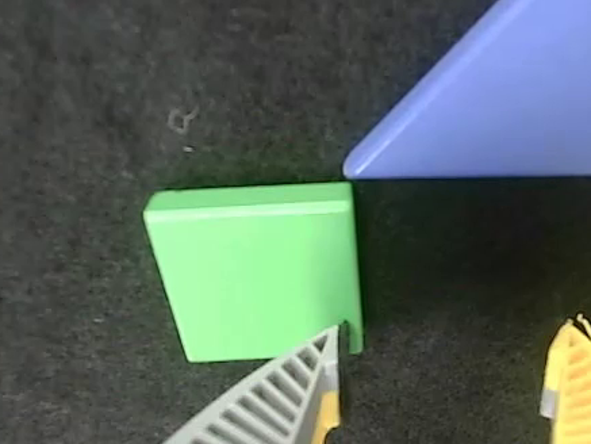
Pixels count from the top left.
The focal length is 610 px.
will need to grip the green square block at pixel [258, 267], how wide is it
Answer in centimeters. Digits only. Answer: 3.5
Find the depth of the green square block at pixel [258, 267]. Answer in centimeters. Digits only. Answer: 11.0
